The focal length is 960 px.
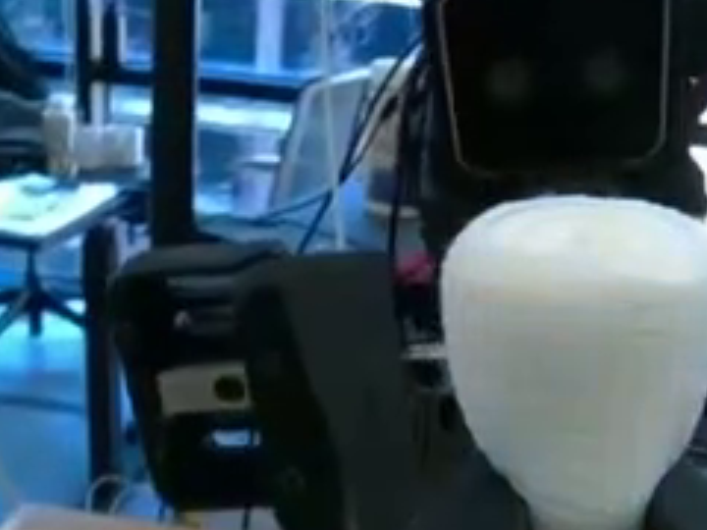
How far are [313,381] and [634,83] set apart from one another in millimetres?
86

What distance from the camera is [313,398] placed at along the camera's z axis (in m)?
0.19

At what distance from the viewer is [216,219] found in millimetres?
1157

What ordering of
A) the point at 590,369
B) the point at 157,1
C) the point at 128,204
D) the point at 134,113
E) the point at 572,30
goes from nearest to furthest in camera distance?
the point at 590,369, the point at 572,30, the point at 157,1, the point at 128,204, the point at 134,113

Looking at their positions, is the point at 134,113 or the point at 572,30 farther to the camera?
the point at 134,113

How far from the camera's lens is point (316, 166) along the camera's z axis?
89.73 inches

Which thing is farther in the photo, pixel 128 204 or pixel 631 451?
pixel 128 204

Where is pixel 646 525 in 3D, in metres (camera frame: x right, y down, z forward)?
(0.028, 0.025, 0.086)

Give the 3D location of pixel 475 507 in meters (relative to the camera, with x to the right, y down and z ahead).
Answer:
(0.011, 0.022, 0.085)

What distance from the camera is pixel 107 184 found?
224.5 cm

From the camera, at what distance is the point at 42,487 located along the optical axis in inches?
96.16

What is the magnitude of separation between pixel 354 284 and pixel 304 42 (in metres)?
3.20

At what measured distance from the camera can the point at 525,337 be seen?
89 millimetres

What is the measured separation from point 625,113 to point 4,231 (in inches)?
71.90

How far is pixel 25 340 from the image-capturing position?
325.4cm

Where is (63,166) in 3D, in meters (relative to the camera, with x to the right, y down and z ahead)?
(-0.647, -0.220, 2.263)

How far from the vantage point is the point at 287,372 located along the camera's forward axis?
0.19 m

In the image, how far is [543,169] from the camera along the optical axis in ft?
0.64

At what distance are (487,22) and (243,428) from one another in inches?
3.86

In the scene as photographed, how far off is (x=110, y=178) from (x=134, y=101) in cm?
123.6

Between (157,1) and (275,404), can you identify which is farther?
(157,1)

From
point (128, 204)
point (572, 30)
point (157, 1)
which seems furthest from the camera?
point (128, 204)

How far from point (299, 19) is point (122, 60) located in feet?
2.08
